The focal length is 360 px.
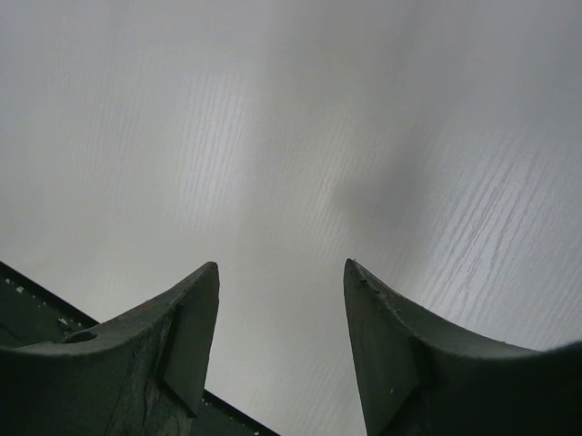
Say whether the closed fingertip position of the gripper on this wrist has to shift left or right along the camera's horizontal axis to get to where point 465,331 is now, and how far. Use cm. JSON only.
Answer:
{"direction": "right", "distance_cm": 4.4}

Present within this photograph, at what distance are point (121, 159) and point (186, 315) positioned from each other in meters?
0.229

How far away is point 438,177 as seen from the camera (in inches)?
8.07

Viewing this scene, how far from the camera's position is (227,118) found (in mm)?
244

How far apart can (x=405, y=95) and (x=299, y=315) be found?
0.162 metres

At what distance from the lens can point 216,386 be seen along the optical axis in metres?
0.304

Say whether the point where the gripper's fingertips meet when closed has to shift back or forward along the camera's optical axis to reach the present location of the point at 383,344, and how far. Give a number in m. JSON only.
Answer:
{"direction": "back", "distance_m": 0.059}

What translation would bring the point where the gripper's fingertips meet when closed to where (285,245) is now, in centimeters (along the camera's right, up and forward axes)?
(0.0, 0.3, 10.1)

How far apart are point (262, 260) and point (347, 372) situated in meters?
0.102

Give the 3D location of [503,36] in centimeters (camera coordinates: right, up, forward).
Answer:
(10.8, 9.4, 17.9)

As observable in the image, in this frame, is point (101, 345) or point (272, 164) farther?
point (272, 164)

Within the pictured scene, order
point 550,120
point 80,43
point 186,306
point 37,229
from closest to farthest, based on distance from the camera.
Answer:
point 186,306 → point 550,120 → point 80,43 → point 37,229

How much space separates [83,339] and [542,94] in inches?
8.64

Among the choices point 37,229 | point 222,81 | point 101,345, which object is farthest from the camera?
point 37,229

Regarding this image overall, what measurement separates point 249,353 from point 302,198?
135 mm

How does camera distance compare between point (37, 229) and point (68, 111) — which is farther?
point (37, 229)

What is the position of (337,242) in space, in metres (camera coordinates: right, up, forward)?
(0.031, -0.014, 0.236)

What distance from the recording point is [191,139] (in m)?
0.257

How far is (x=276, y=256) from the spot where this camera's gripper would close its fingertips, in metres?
0.106

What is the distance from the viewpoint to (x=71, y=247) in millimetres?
329

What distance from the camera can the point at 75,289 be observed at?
0.341m

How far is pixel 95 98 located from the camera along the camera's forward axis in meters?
0.280

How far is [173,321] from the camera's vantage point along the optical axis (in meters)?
0.087

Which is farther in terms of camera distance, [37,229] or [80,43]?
[37,229]

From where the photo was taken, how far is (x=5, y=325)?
1.275ft

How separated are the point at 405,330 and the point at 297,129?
17.1 centimetres

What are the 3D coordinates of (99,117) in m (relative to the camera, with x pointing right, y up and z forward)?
(-0.153, 0.083, 0.283)
